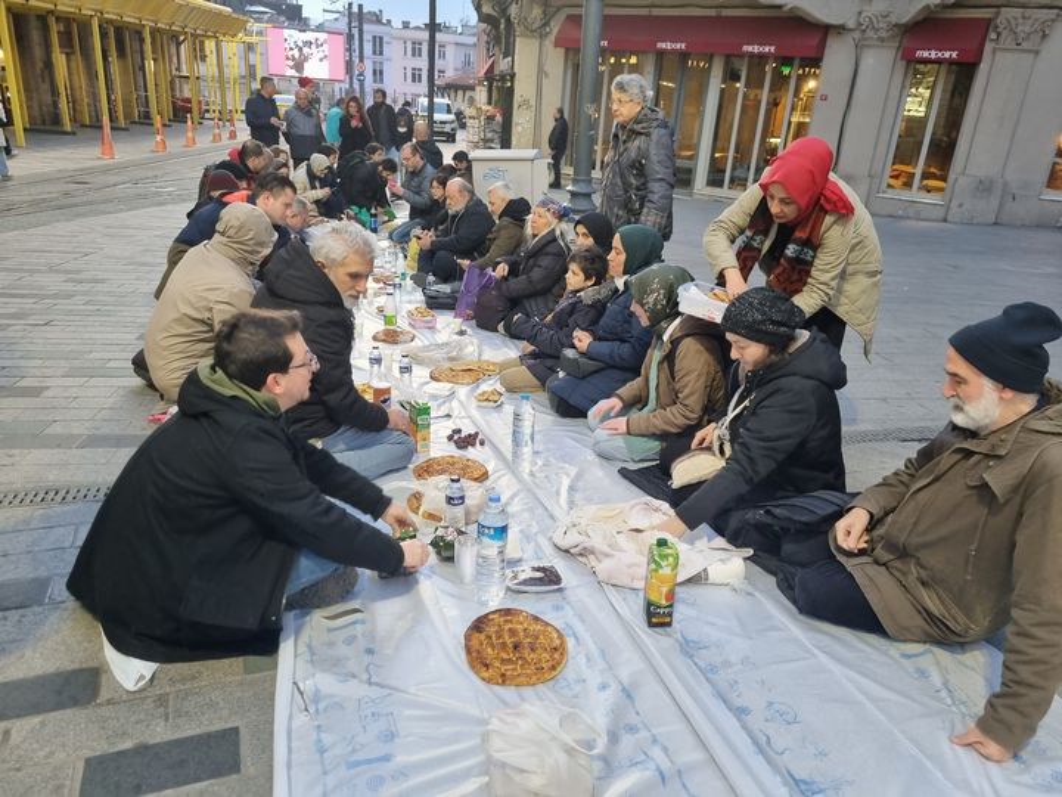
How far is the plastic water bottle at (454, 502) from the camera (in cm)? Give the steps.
Edge pixels: (455, 475), (454, 529)
Actual size ~ 26.4 cm
Size in pixels = sqrt((455 - 454)**2 + (529 - 475)**2) = 54 px
Focal length ~ 730 px
Depth = focal length * actual size / size in pixels = 730 * 26.4 / 54 = 356.9 cm
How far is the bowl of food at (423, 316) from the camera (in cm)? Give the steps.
Edge pixels: (406, 317), (437, 317)
Actual size ~ 30.4 cm
Size in pixels = 437 - 406 = 31 px
Depth = focal length * actual size / size in pixels = 730 * 30.4 / 31 = 715.9 cm
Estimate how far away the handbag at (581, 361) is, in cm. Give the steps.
Edge pixels: (559, 358), (603, 368)
Actual size ~ 33.7 cm
Size in pixels = sqrt((603 - 559)**2 + (368 - 358)**2) = 45 px
Depth = focal length * actual size / size in pixels = 730 * 33.7 / 45 = 546.7 cm
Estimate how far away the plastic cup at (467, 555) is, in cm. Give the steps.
Edge pixels: (466, 532), (464, 584)
Actual size ~ 24.1 cm
Size in pixels = sqrt((466 - 464)**2 + (584 - 532)**2) = 52 px
Depth = focal length * actual size / size in pixels = 730 * 24.1 / 52 = 338.3 cm
